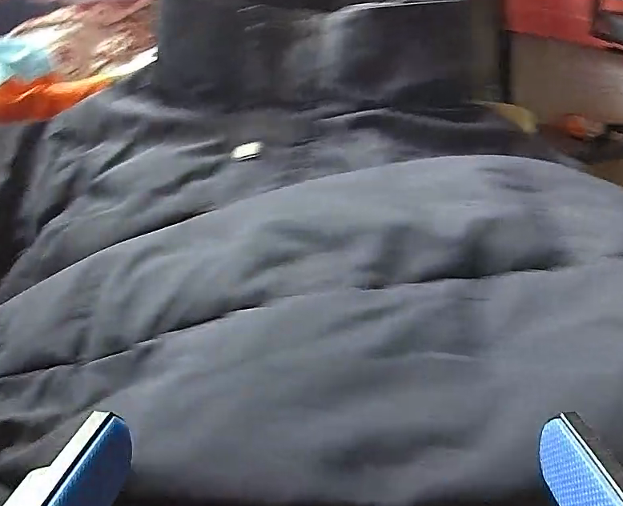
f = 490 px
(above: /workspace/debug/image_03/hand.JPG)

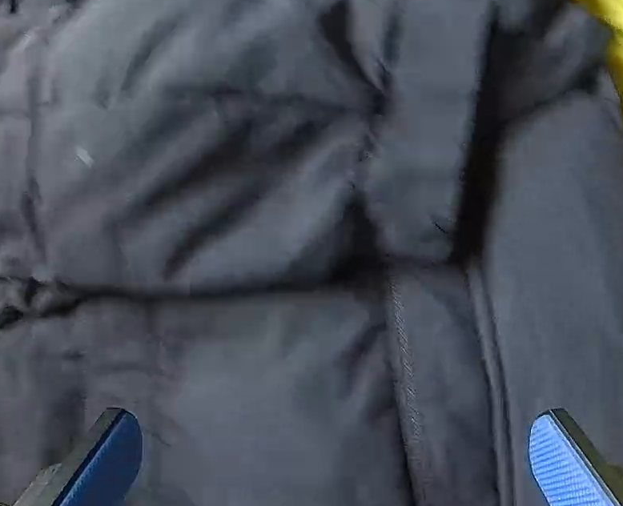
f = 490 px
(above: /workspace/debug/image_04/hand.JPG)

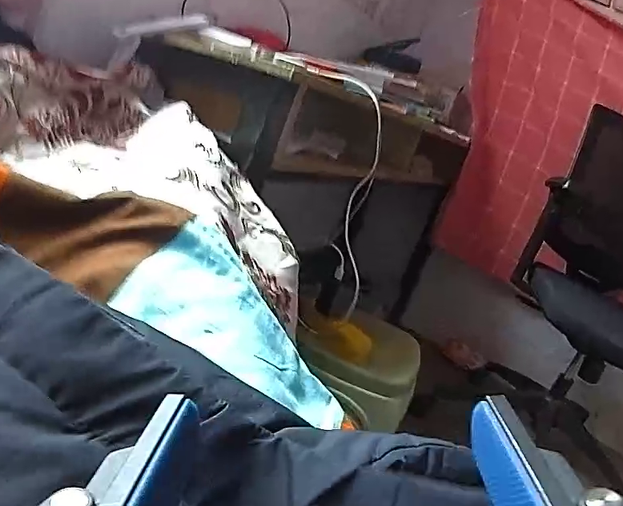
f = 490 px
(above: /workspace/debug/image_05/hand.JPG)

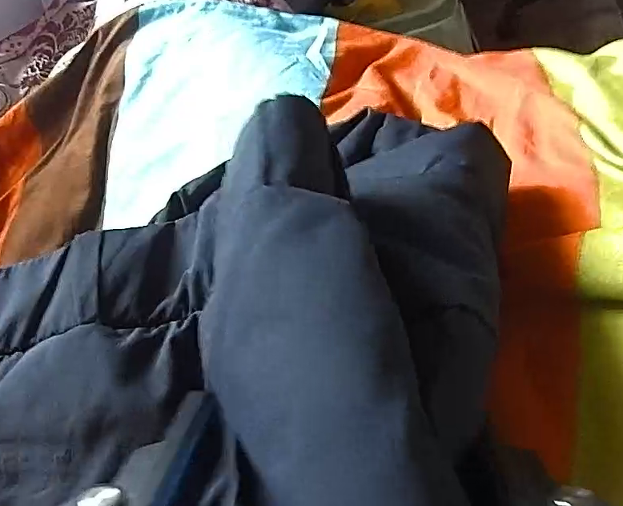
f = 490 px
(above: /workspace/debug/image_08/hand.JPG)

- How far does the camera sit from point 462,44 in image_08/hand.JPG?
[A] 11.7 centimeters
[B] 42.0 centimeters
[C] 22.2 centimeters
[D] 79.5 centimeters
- [D] 79.5 centimeters
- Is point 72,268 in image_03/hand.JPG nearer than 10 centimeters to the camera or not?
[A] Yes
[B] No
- [B] No
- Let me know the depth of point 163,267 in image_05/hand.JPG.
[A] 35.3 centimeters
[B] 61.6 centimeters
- [A] 35.3 centimeters
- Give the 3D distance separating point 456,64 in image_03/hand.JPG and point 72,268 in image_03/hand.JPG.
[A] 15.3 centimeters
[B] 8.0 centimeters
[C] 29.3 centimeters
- [C] 29.3 centimeters
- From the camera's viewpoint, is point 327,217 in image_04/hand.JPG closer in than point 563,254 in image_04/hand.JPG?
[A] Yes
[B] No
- [B] No
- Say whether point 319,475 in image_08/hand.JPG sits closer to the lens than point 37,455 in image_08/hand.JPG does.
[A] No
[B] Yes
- [B] Yes
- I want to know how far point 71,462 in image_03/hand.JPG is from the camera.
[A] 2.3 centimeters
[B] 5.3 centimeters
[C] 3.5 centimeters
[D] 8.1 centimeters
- [D] 8.1 centimeters
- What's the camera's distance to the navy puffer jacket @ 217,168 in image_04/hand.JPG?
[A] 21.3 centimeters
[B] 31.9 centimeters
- [A] 21.3 centimeters
